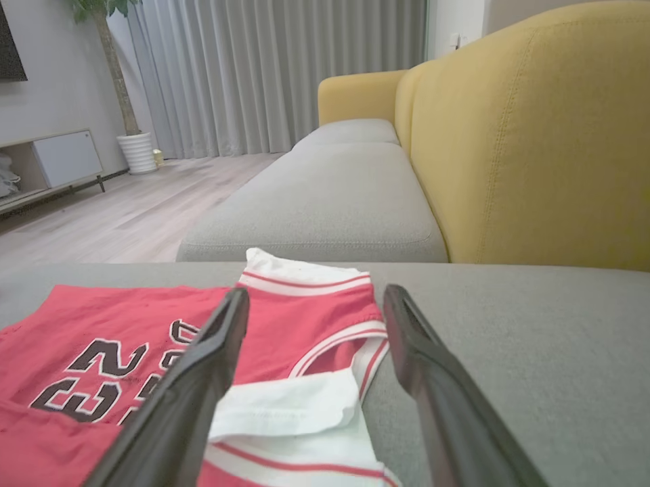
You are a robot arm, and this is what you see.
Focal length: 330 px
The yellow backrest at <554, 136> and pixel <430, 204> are 39.5 cm apart.
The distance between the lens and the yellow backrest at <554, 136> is 46.6 cm.
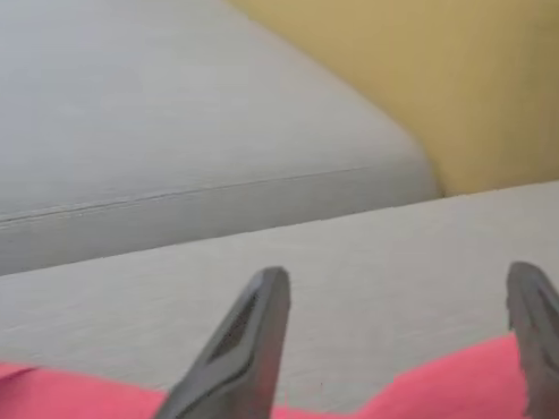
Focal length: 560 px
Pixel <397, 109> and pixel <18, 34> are 50.6 cm apart.
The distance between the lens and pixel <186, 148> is 54.0 cm.
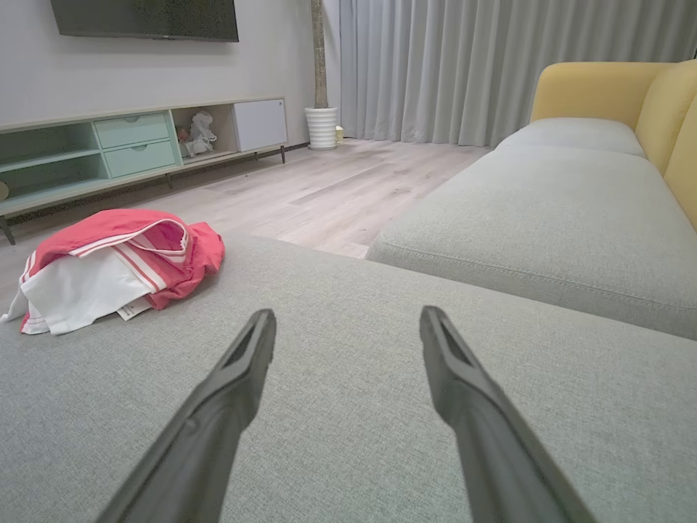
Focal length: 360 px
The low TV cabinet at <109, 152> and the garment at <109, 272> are 192.9 cm apart.
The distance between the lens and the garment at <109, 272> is 38.2 cm.
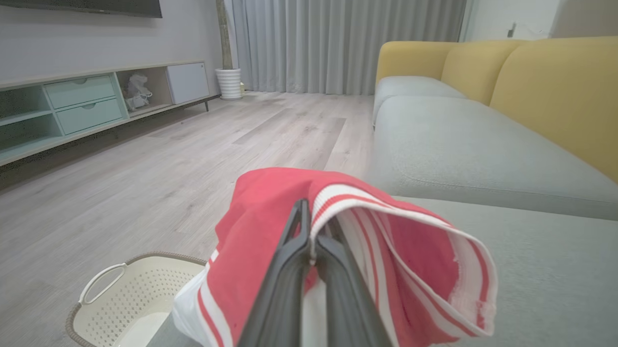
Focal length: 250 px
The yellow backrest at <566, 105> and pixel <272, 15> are 366.9 cm apart.
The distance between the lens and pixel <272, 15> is 353.8 cm.
